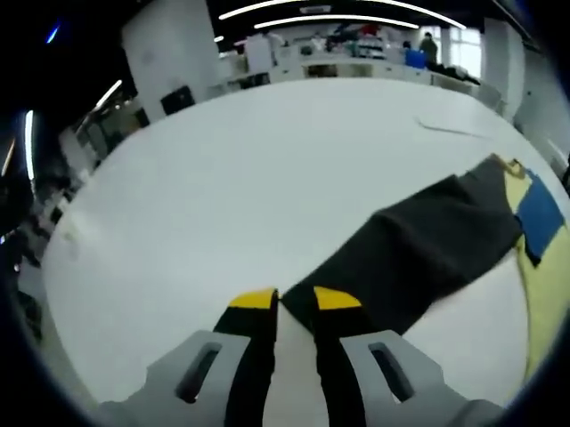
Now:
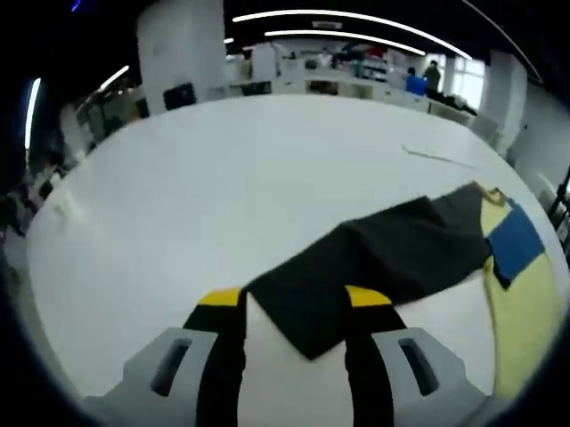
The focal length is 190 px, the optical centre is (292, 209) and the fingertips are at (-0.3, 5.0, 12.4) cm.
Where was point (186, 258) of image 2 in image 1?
[205, 268]
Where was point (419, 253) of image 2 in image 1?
[455, 237]
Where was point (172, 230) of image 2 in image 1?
[186, 241]
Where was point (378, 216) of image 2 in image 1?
[409, 201]
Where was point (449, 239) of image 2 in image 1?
[482, 219]
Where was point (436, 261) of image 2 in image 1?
[473, 244]
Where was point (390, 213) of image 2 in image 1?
[422, 196]
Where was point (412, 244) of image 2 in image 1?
[448, 228]
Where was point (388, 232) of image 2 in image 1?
[422, 218]
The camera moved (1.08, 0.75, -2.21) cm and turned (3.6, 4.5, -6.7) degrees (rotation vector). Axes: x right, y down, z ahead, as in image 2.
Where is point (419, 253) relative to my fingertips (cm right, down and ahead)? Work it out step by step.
Same point in image 1: (455, 237)
Lens distortion: too large to triangulate
Estimated depth ≈ 16.7 cm
Right of the camera ≈ 13.7 cm
Down from the camera ≈ 4.8 cm
From the fingertips = (right, down, depth) - fingertips = (13.7, 4.8, 16.7) - (-0.3, 5.0, 12.4) = (14.0, -0.2, 4.3) cm
Between the fingers? no
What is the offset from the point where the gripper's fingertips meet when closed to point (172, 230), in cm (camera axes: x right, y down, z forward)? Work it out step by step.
Same point in image 1: (186, 241)
Lens distortion: too large to triangulate
Estimated depth ≈ 20.5 cm
Right of the camera ≈ -15.2 cm
Down from the camera ≈ 2.8 cm
From the fingertips = (right, down, depth) - fingertips = (-15.2, 2.8, 20.5) - (-0.3, 5.0, 12.4) = (-14.9, -2.2, 8.1) cm
Between the fingers? no
